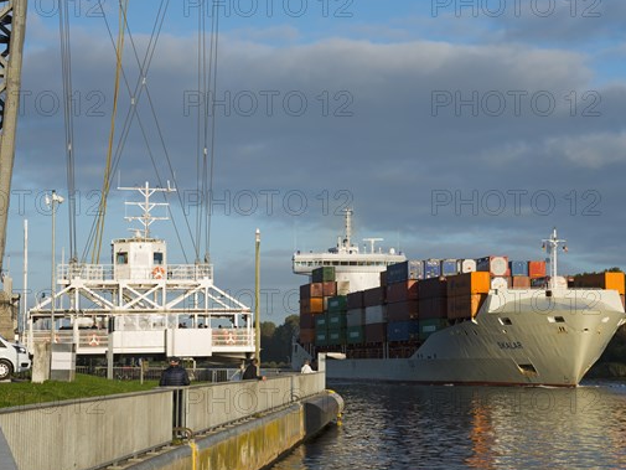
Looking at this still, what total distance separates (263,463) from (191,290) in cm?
3018

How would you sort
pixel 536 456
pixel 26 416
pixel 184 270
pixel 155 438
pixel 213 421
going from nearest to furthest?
pixel 26 416 → pixel 155 438 → pixel 213 421 → pixel 536 456 → pixel 184 270

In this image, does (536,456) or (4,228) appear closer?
(536,456)

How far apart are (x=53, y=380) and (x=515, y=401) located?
33.9 meters

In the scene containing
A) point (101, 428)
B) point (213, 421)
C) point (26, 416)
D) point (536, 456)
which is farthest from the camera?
point (536, 456)

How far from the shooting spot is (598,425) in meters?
46.0

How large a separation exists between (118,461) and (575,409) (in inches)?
1792

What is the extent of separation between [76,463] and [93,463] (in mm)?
784

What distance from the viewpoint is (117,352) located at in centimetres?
5280

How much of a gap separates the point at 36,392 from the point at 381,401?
132 ft

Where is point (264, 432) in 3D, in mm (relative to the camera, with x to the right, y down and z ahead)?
(-1186, 4834, 26702)

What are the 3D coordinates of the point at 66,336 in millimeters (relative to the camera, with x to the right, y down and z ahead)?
(-12992, 5354, 57271)

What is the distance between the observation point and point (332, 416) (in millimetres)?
43932

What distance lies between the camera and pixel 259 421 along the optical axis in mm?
26343

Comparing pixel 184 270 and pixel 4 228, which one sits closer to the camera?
pixel 4 228

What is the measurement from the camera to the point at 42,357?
35398mm

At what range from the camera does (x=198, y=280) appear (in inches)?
2205

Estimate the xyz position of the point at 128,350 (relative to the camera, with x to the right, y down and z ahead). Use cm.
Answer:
(-913, 570, 5377)

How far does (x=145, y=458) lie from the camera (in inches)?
639

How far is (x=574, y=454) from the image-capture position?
33424mm

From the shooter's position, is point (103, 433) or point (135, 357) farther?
point (135, 357)

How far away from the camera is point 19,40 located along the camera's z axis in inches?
1672

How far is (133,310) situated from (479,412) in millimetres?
18359
